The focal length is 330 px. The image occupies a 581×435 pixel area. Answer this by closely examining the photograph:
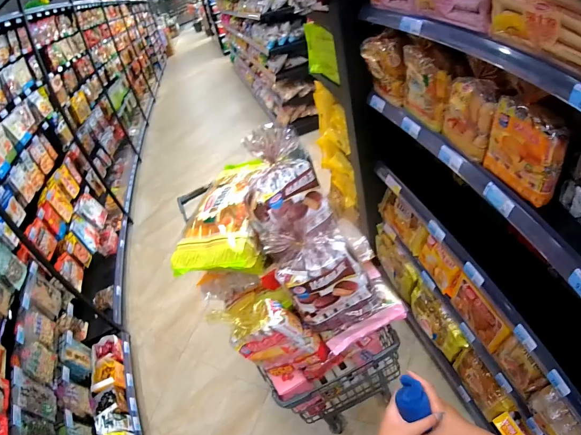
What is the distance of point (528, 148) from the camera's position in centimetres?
47.9

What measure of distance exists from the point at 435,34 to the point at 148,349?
2.092 m

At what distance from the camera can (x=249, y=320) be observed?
0.645m

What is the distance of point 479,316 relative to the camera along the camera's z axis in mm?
880

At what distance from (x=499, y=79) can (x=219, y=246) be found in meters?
0.681

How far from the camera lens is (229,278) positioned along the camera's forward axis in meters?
0.834

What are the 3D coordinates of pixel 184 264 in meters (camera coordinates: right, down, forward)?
(-0.240, 0.097, 0.703)

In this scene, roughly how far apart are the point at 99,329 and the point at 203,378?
0.880 metres

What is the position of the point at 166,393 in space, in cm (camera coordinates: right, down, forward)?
(-76.2, 95.7, 158.9)

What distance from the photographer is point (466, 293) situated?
3.048 ft

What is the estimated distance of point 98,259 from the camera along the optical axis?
2.296 m

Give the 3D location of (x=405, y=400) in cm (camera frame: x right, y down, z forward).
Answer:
(14.5, 24.4, 36.8)

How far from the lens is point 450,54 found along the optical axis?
66.9 cm

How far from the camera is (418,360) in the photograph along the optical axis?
1.348m

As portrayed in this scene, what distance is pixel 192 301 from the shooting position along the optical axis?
202.9cm
